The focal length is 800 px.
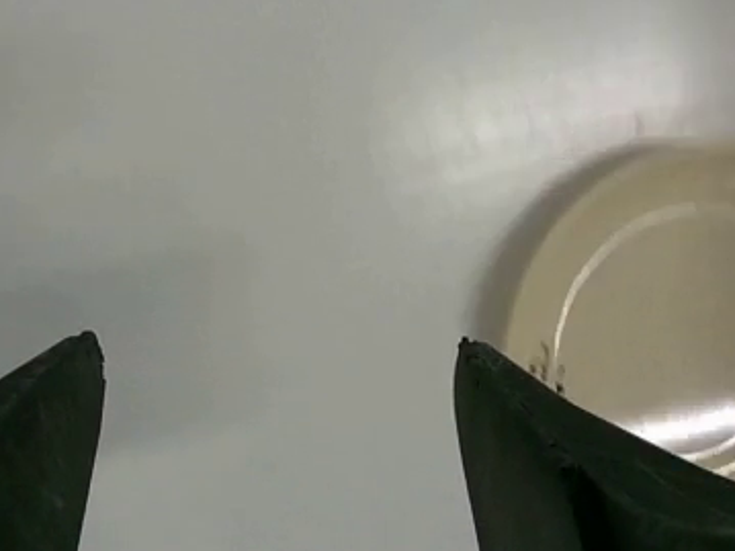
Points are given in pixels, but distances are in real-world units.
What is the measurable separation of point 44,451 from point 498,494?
0.213 ft

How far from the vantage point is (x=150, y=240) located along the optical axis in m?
0.282

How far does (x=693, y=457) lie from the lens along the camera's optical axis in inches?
12.73

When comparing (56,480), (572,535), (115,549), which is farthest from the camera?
(115,549)

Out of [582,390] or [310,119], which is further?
[582,390]

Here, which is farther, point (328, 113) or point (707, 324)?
point (707, 324)

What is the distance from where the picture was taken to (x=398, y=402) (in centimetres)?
30.4

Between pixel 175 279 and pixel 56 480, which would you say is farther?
pixel 175 279

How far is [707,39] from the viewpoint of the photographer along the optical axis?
0.299 metres

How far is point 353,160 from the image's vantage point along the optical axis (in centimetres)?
28.8

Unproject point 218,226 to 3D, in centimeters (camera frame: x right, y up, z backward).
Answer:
(-5.4, 1.8, -28.5)

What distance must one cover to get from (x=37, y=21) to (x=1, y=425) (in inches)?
8.30

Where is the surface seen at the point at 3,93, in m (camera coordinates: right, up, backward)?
(-0.126, 0.063, -0.268)

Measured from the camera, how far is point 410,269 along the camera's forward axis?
297 millimetres

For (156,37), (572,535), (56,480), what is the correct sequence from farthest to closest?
(156,37) > (56,480) > (572,535)

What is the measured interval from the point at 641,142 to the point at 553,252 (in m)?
0.052

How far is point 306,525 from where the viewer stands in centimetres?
30.6

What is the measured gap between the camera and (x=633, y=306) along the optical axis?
1.019ft

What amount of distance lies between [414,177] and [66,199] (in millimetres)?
124

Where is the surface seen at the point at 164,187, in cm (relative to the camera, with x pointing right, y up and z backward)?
(-7.2, 3.1, -28.0)

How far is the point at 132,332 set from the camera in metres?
0.286

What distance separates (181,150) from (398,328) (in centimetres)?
10.2

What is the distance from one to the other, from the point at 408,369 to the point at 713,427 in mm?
124
